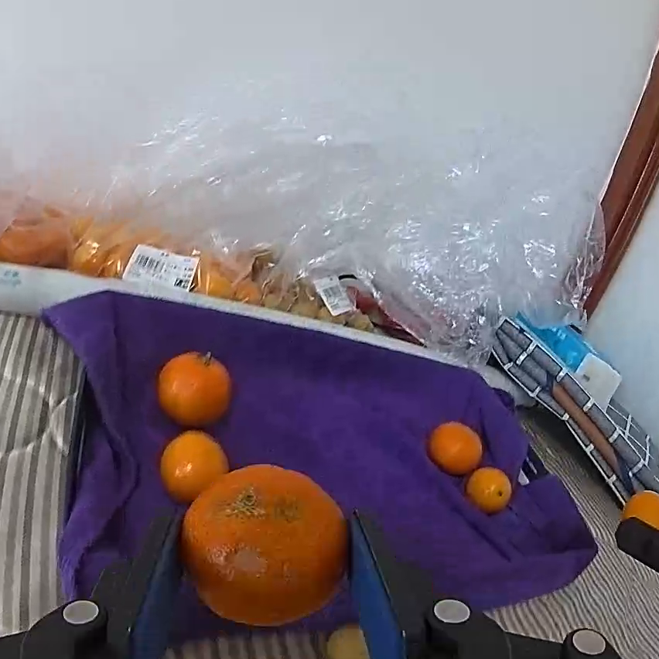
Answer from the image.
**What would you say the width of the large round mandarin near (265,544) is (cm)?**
3.9 cm

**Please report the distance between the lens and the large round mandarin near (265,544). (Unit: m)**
0.101 m

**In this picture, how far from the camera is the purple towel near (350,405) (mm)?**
338 mm

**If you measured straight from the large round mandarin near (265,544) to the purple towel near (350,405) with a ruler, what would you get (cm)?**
24.6 cm

